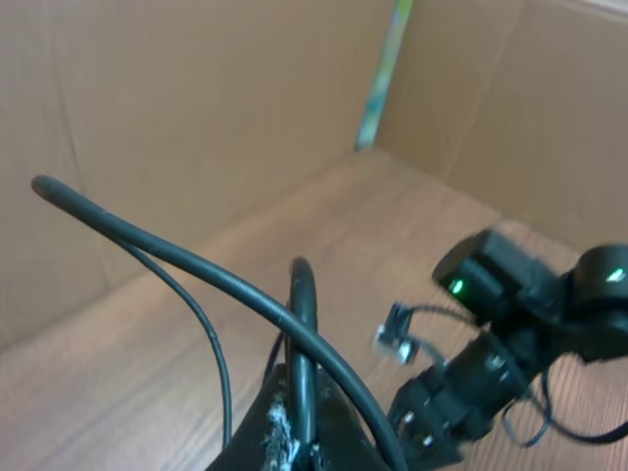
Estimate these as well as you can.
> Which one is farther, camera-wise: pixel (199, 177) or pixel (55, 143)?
Pixel (199, 177)
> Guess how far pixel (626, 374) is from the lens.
69.2 centimeters
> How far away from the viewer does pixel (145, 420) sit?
51.8 centimeters
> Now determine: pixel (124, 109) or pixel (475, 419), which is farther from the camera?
Pixel (124, 109)
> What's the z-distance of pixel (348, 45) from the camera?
83.2 centimeters
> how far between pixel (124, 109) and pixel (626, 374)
85.0 centimeters
